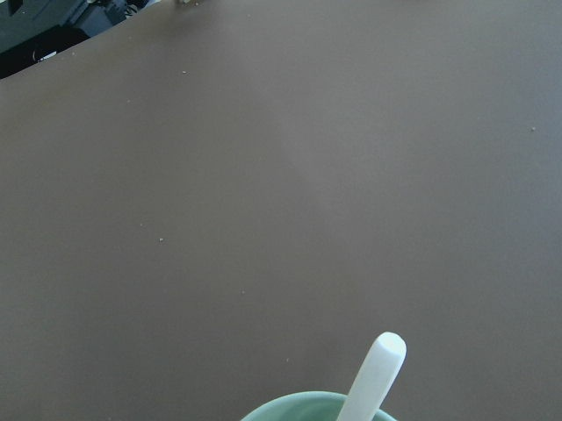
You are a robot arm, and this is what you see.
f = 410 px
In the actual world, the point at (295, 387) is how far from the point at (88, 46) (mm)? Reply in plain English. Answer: Straight-line distance, the point at (295, 387) to the point at (88, 46): 502 millimeters.
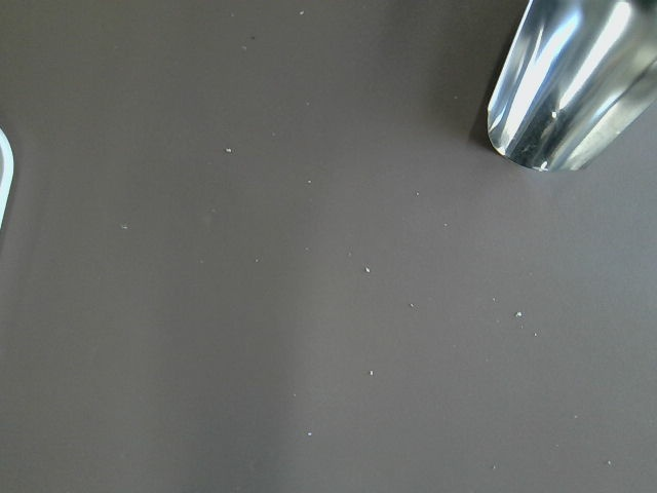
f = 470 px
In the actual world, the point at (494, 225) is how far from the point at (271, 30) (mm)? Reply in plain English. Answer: Straight-line distance, the point at (494, 225) to the point at (271, 30): 187 millimeters.
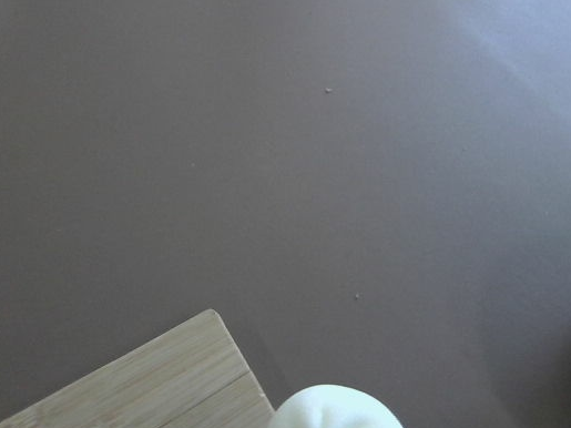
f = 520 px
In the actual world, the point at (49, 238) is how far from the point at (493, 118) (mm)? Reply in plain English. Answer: Straight-line distance, the point at (49, 238) to the point at (493, 118): 286 millimeters.
